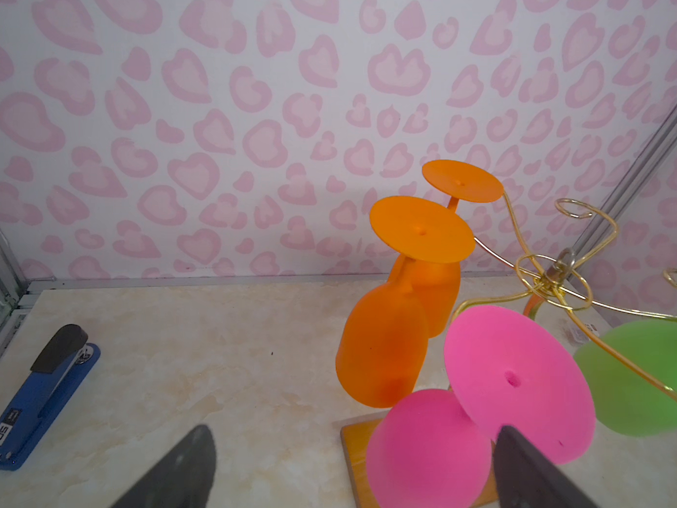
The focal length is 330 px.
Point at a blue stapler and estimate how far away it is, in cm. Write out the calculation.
Pixel: (69, 356)
Edges: (21, 387), (58, 413)
Span in pixels = √((58 - 21)² + (413 - 387)²) = 45 px
Physical span ≈ 5.1 cm
Depth = focal length × physical span / span in pixels = 330 × 5.1 / 45 = 37.4 cm
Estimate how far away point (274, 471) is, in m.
0.406
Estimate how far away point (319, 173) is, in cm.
56.8
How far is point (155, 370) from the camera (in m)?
0.470
